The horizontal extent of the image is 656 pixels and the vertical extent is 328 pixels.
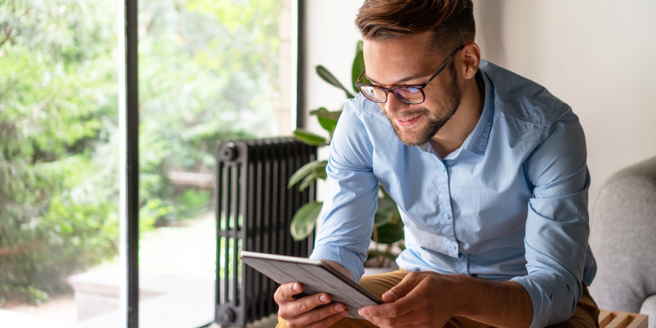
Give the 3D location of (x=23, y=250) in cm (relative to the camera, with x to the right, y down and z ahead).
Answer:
(-116, 33, 219)

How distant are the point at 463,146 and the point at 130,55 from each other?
1425mm

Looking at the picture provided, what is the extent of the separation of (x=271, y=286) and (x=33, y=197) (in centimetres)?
109

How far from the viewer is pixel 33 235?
227 cm

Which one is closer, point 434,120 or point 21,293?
point 434,120

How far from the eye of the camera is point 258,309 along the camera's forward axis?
8.68ft

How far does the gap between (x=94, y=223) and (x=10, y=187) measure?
897mm

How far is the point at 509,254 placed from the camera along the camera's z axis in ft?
4.70

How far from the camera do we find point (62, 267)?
99.7 inches

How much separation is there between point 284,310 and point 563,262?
0.59 meters

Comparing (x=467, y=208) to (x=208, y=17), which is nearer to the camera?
(x=467, y=208)

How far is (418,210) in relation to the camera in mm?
1434

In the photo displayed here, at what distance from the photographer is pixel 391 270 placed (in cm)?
238

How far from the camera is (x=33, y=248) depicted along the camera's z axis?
2.27 meters

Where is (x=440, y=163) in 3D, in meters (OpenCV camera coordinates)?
(0.27, 0.00, 1.39)

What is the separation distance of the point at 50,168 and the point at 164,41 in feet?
6.48

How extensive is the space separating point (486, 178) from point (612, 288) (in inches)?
35.9

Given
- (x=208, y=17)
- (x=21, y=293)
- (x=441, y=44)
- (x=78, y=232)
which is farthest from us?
(x=208, y=17)

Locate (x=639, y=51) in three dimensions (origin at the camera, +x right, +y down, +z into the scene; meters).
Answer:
(1.18, -0.43, 2.17)

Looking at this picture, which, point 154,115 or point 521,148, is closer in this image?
point 521,148

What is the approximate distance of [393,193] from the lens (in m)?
1.45

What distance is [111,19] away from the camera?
9.64ft

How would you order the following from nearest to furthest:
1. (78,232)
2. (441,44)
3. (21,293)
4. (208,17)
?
(441,44) < (21,293) < (78,232) < (208,17)
